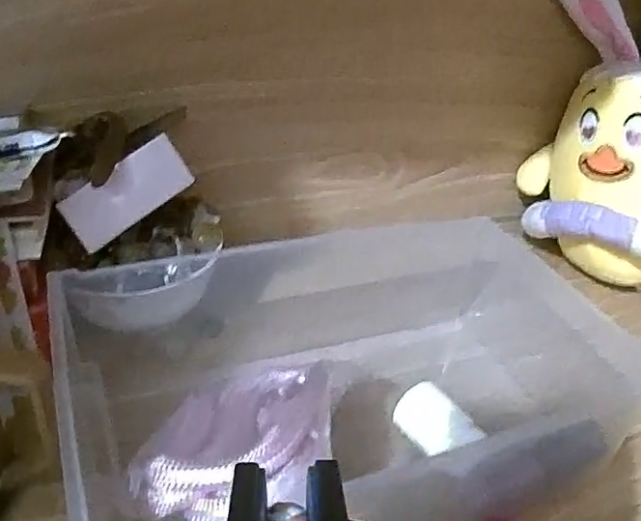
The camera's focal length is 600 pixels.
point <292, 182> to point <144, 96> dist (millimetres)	127
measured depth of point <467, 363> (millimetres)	353
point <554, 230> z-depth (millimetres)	427
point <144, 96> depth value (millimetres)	357
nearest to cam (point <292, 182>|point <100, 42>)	point <100, 42>
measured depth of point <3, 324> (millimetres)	261
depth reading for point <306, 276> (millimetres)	326
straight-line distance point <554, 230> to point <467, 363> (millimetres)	144
